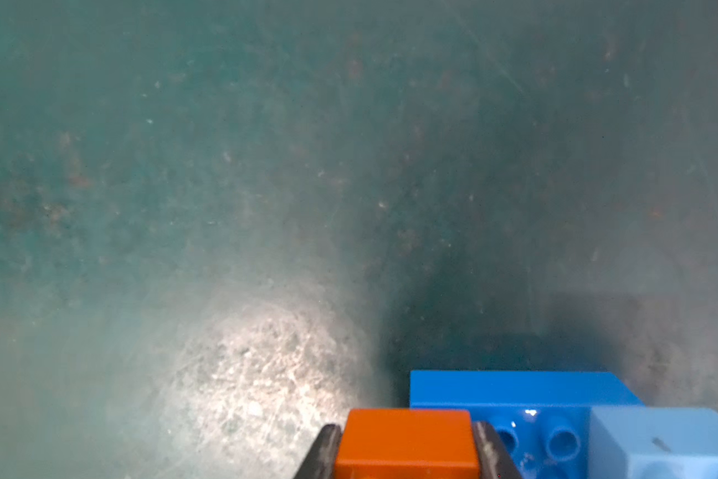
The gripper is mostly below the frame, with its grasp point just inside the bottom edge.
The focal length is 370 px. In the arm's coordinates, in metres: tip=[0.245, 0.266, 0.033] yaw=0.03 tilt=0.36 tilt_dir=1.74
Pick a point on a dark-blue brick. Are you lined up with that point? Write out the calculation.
Dark-blue brick: at (519, 392)
Where the gripper would land: (394, 451)
Gap right in the picture: about 0.034 m
Gap up in the picture: about 0.010 m
Picture right, in the arm's axes = (cos(yaw), sin(yaw)) = (cos(0.03), sin(0.03)) = (1.000, 0.030)
Picture up, in the arm's axes = (-sin(yaw), cos(yaw)) = (-0.030, 1.000)
Move = gap right * picture right + gap up * picture up = 0.034 * (1.000, 0.030) + 0.010 * (-0.030, 1.000) = (0.034, 0.011) m
Target = tip + move = (0.245, 0.266) + (0.034, 0.011) = (0.279, 0.277) m
Length of the move = sqrt(0.034^2 + 0.011^2) = 0.036 m
Lined up (within 0.02 m)? 0.036 >= 0.02, so no
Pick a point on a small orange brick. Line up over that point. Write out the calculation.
Small orange brick: at (406, 463)
Where the gripper would land: (394, 451)
Gap right in the picture: about 0.003 m
Gap up in the picture: about 0.012 m, ignoring height (the point only appears below the landing spot because of the viewpoint)
Picture right, in the arm's axes = (cos(yaw), sin(yaw)) = (cos(0.03), sin(0.03)) = (1.000, 0.030)
Picture up, in the arm's axes = (-sin(yaw), cos(yaw)) = (-0.030, 1.000)
Move = gap right * picture right + gap up * picture up = 0.003 * (1.000, 0.030) + 0.012 * (-0.030, 1.000) = (0.003, 0.012) m
Target = tip + move = (0.245, 0.266) + (0.003, 0.012) = (0.248, 0.278) m
Length of the move = sqrt(0.003^2 + 0.012^2) = 0.012 m
Lined up already (within 0.02 m)? 0.012 < 0.02, so yes
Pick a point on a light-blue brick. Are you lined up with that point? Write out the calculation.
Light-blue brick: at (680, 463)
Where the gripper would land: (394, 451)
Gap right in the picture: about 0.062 m
Gap up in the picture: about 0.008 m, ignoring height (the point only appears below the landing spot because of the viewpoint)
Picture right, in the arm's axes = (cos(yaw), sin(yaw)) = (cos(0.03), sin(0.03)) = (1.000, 0.030)
Picture up, in the arm's axes = (-sin(yaw), cos(yaw)) = (-0.030, 1.000)
Move = gap right * picture right + gap up * picture up = 0.062 * (1.000, 0.030) + 0.008 * (-0.030, 1.000) = (0.062, 0.010) m
Target = tip + move = (0.245, 0.266) + (0.062, 0.010) = (0.307, 0.276) m
Length of the move = sqrt(0.062^2 + 0.010^2) = 0.063 m
Lined up (within 0.02 m)? 0.063 >= 0.02, so no
